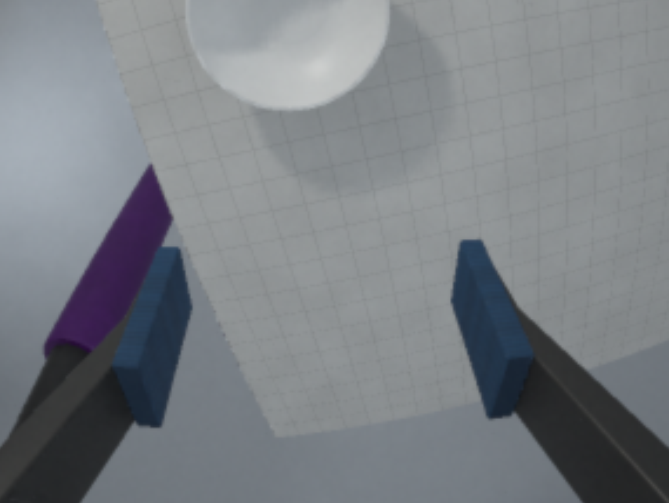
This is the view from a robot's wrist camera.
How much distance separates the camera from the bowl at (x=287, y=10) in centimetres?

38.3 centimetres

How much distance separates the camera from the surface at (x=404, y=24) in centimetres?

39.7 centimetres

How much distance separates the camera from the surface at (x=637, y=31) in centimetres?

40.3 centimetres

How much distance separates the camera from the surface at (x=517, y=3) in centimetres?

38.8 centimetres

